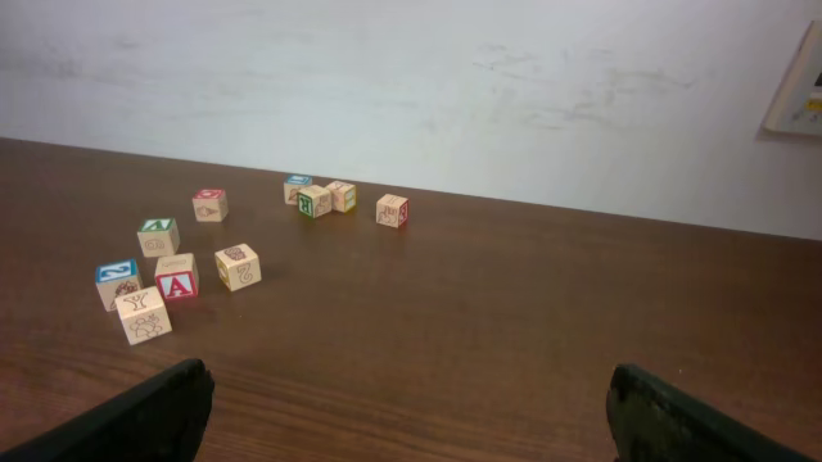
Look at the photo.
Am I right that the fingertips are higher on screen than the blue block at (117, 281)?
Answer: No.
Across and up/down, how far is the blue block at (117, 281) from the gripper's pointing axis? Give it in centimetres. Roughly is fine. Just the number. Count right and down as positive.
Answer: (-25, 11)
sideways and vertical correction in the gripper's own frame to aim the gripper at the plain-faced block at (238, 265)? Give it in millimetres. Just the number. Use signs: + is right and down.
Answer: (-159, 119)
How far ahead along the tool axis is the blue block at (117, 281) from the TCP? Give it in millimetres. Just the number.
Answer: 227
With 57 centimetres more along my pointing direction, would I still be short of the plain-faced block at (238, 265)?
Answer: No.
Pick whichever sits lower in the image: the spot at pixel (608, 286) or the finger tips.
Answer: The finger tips.
